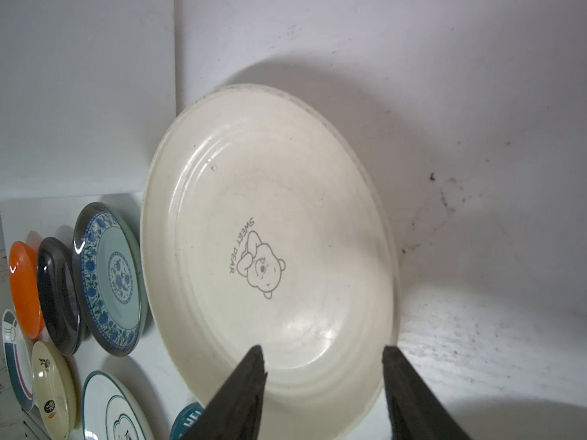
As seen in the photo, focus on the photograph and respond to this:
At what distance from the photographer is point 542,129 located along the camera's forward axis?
8.7cm

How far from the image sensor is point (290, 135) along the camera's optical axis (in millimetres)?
152

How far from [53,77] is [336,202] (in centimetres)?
16.3

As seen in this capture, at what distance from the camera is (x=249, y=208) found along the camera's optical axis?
0.582 ft

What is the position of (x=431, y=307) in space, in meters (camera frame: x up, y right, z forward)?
(-0.040, 0.069, 0.117)

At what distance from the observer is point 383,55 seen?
117mm

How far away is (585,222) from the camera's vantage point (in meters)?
0.08

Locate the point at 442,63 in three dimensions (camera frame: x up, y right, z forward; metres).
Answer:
(0.066, 0.067, 0.104)

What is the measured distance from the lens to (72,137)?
15.5 centimetres

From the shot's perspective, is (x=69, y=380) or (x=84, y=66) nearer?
(x=84, y=66)

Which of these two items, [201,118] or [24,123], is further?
[201,118]

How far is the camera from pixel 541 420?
0.315 feet

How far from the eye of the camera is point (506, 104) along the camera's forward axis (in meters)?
0.09

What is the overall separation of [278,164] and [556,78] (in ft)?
0.44

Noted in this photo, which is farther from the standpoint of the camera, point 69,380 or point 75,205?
point 69,380

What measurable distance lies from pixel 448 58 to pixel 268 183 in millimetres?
115

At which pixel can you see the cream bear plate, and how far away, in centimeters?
(269,248), 17.1 centimeters

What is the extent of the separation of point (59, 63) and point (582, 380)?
28.2 centimetres
